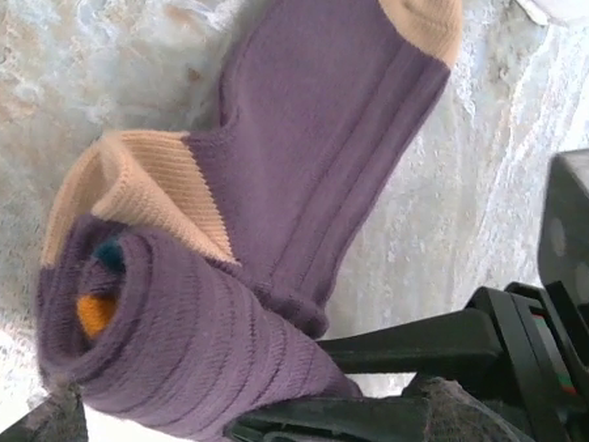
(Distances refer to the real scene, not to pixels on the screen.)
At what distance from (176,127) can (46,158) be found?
0.128 ft

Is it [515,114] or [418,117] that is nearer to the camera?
[418,117]

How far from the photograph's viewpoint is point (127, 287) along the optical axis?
0.360 feet

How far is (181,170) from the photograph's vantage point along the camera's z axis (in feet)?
0.431

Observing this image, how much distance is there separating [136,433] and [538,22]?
0.293 meters

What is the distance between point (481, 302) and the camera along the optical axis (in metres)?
0.173

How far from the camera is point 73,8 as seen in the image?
0.128 meters

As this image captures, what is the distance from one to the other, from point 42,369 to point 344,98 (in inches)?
5.43

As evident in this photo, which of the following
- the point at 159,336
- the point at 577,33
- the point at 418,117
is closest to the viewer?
the point at 159,336

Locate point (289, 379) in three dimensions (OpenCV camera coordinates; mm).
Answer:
(-1, 43, 139)

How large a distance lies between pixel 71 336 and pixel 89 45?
7.5 centimetres

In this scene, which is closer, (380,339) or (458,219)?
(380,339)

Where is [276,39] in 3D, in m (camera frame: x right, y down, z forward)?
(-0.006, -0.060, 0.171)

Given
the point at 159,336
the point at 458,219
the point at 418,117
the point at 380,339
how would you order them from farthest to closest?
the point at 458,219 → the point at 418,117 → the point at 380,339 → the point at 159,336

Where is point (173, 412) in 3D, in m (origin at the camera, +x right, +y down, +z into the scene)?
(-0.029, 0.047, 0.121)

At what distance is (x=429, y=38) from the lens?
8.75 inches

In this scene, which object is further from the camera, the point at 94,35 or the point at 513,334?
the point at 513,334

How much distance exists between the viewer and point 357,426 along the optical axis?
13.5cm

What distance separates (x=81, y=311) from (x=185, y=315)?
24 millimetres

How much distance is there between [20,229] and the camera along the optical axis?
12.3 cm

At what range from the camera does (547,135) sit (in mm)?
325

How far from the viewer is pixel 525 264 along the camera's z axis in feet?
1.054

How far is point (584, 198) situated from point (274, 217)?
0.289ft
